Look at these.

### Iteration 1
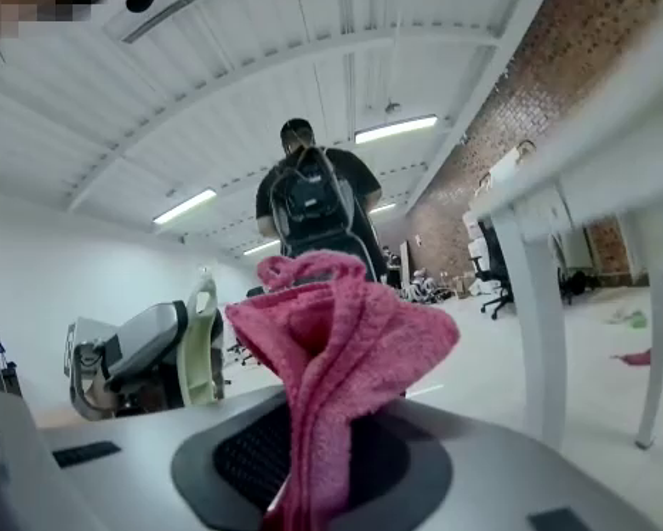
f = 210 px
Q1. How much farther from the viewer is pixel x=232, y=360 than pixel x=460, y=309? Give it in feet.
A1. 2.0


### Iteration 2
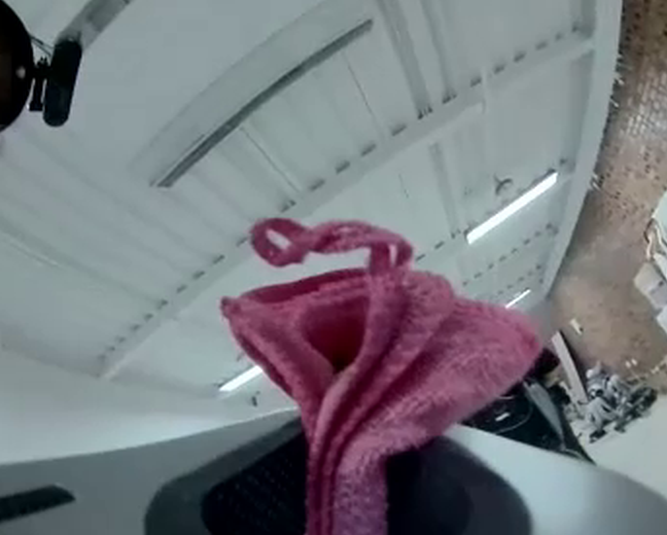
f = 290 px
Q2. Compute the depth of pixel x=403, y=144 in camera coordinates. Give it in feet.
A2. 6.5

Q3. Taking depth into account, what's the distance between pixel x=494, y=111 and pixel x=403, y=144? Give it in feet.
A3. 3.3

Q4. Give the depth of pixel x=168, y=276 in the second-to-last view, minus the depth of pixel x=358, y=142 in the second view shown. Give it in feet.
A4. 5.1

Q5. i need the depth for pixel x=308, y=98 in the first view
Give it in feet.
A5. 7.3

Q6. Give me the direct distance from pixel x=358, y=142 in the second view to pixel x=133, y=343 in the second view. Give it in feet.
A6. 9.2

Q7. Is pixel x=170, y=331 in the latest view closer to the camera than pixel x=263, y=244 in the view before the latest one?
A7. yes

